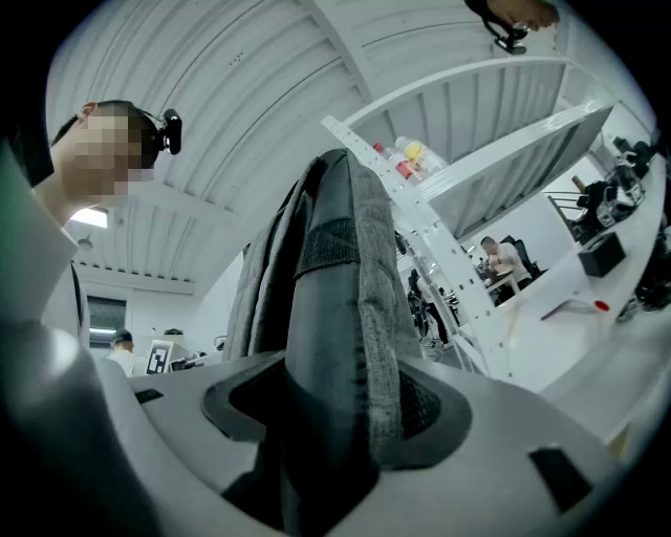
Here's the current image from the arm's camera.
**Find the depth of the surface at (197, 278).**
About 232 cm.

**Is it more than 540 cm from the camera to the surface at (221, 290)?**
no

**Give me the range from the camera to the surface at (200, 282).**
About 228 cm.

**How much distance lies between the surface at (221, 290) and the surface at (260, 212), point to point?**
Roughly 227 cm.

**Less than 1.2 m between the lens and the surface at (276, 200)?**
no

